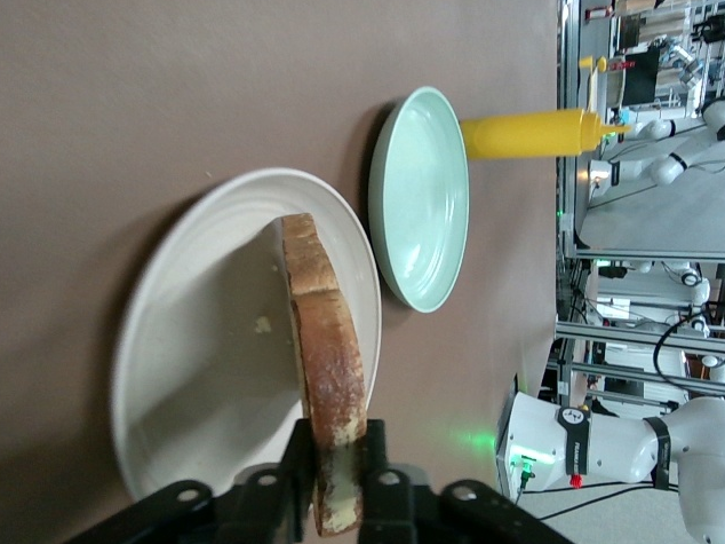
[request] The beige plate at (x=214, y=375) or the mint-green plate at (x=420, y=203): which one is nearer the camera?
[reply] The beige plate
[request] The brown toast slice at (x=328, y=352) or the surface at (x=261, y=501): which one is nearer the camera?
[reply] The surface at (x=261, y=501)
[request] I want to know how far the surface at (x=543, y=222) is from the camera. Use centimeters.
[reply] Roughly 119.3 cm
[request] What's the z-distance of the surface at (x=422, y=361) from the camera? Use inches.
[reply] Roughly 19.1 in
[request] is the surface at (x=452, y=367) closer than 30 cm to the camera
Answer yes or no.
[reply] No
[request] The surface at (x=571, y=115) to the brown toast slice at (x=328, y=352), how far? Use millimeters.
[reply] Roughly 437 mm
